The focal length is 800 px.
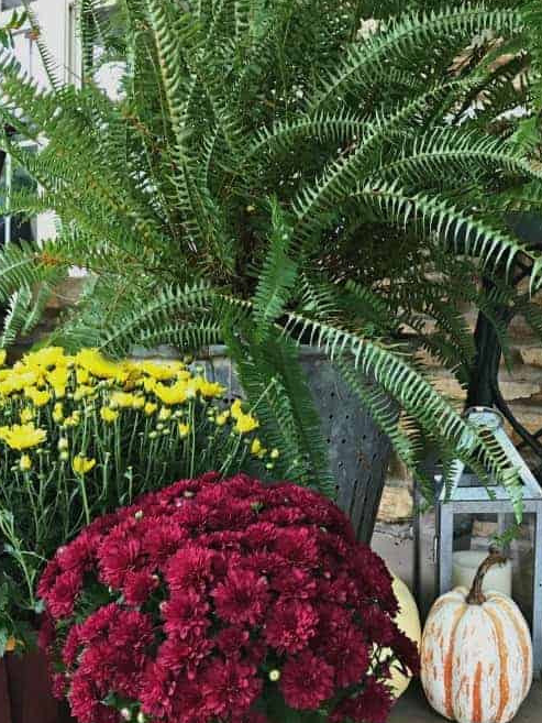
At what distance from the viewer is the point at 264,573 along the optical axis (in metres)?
0.64

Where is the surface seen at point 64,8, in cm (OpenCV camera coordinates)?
(-62, -106, 243)

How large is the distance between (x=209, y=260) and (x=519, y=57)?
1.66ft

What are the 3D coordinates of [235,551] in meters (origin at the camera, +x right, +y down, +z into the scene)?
(-0.03, 0.16, 0.65)

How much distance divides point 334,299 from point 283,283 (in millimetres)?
138

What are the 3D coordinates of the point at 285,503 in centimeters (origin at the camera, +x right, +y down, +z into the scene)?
(1, 13, 76)

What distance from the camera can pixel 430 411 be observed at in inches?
33.3

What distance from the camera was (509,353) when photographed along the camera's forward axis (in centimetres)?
117

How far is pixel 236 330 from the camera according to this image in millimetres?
926

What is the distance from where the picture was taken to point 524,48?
3.26ft

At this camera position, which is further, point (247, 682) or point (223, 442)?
point (223, 442)

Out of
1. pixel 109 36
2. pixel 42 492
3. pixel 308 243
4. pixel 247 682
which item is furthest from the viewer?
pixel 109 36

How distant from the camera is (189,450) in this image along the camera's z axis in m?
0.92

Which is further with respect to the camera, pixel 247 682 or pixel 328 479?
pixel 328 479

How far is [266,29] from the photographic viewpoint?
962 mm

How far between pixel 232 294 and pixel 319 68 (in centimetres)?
30

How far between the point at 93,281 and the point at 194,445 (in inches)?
13.8

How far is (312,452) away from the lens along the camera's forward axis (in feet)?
2.84

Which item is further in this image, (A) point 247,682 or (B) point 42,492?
(B) point 42,492

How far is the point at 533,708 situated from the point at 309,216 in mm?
669

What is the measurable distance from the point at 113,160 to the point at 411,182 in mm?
358

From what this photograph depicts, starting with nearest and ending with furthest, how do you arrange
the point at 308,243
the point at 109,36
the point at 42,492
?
the point at 42,492 → the point at 308,243 → the point at 109,36

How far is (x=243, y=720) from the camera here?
58 centimetres
